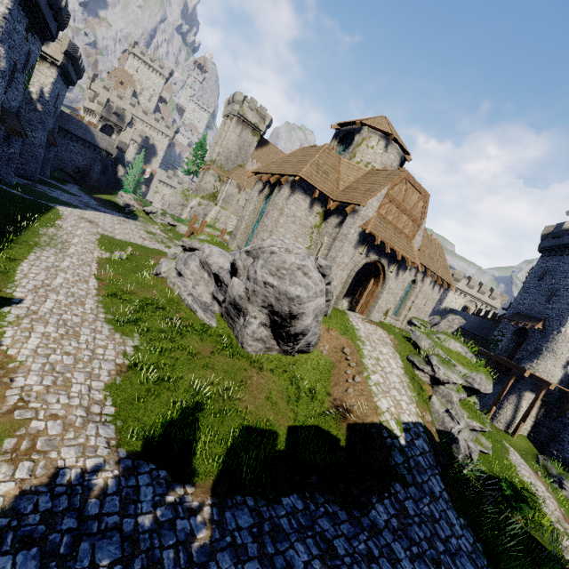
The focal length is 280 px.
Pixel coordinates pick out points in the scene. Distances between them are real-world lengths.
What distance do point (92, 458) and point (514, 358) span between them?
38.2 m

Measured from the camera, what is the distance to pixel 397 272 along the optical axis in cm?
1967

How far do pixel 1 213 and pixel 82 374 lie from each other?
16798 mm

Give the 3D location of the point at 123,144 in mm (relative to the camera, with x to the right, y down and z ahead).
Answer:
(-31904, -27686, 56250)

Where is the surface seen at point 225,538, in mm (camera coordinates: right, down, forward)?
(-1230, 5280, 5918)

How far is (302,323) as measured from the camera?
12.3 m

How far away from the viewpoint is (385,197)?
16.8 meters

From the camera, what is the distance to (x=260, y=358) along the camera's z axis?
13.4 meters

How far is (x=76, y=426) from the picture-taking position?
677cm

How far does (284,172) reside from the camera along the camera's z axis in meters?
17.9

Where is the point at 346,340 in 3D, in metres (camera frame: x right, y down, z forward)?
(3.11, 2.84, 14.30)

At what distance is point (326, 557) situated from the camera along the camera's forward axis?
6.32 meters

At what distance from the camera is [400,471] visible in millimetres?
9172

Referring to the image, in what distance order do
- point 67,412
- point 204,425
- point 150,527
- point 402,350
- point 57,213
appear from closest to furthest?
point 150,527 < point 67,412 < point 204,425 < point 402,350 < point 57,213

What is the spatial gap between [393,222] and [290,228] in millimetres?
6437

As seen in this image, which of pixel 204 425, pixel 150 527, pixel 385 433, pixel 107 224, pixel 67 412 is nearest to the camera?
pixel 150 527

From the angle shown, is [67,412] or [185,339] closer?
[67,412]

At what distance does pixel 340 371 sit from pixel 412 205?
38.9 feet

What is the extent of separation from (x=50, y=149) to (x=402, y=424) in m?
56.3

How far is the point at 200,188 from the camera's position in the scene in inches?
2146

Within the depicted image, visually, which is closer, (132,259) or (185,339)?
(185,339)

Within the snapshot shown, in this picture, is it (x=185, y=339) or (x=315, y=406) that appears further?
(x=185, y=339)

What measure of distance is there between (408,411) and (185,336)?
10162 millimetres
